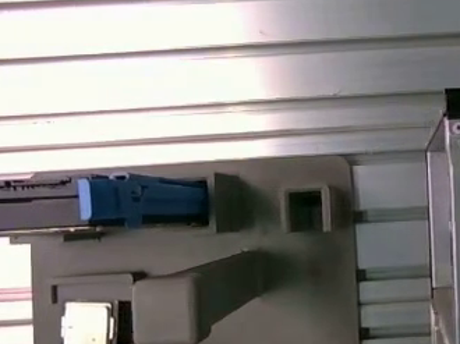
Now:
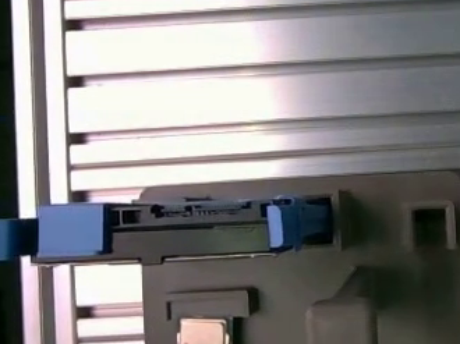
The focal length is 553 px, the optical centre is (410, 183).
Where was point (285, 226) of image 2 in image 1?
[94, 199]
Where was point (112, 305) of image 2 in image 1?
[7, 290]
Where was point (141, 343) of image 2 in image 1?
[31, 327]
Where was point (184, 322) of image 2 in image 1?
[69, 305]
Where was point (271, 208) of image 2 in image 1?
[82, 181]
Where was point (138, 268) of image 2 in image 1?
[28, 251]
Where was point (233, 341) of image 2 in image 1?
[118, 325]
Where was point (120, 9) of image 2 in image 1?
out of view
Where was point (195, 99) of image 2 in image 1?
[88, 85]
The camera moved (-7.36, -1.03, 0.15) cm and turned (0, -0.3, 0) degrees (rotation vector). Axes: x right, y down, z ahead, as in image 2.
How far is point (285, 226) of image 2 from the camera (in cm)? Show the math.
Match in image 1: (94, 199)
Lens distortion: small
With the camera's turn undone = (94, 199) rotated by (0, 0.3, 0) degrees = (98, 199)
Parallax in x = 98 - 285 = -187 px
Pixels from centre = 98 - 410 = -312 px
Depth = (focal length * move right - pixels from centre * move ahead) / parallax = (553 * (-7.36) - (-312) * 0.15) / (-187) = (-4070.08 - (-46.8)) / (-187) = -4023.28 / (-187) = 21.5 cm
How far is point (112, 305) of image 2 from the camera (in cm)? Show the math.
Match in image 1: (7, 290)
Lens distortion: too large to triangulate
Depth: about 37.5 cm
